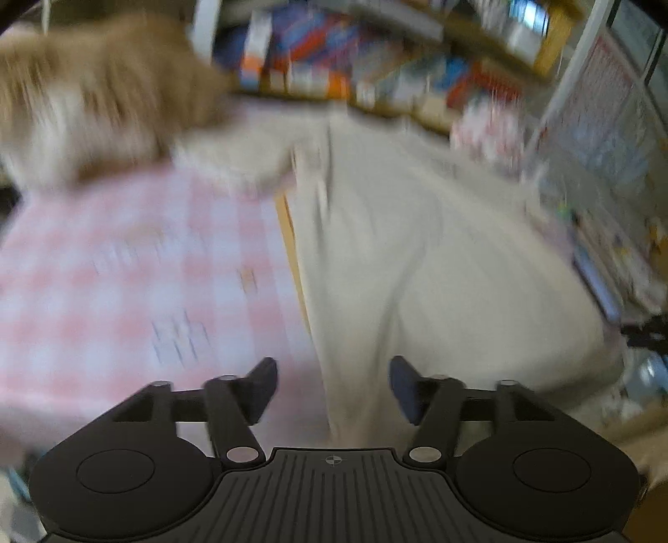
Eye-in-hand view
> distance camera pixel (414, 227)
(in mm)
From where the picture was taken, pixel (414, 227) is about 362 millimeters away.
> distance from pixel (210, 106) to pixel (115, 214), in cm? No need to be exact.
Taking depth into account, pixel (210, 106) and pixel (115, 214) are 22 centimeters apart.
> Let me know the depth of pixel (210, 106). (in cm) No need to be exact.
In camera coordinates, pixel (210, 106) has a depth of 36 centimeters.
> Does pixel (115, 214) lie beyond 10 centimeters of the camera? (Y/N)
Y.
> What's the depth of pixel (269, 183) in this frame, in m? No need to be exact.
From the viewpoint of this photo, pixel (269, 183) is 0.34 meters away.
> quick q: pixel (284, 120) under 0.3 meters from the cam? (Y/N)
N.
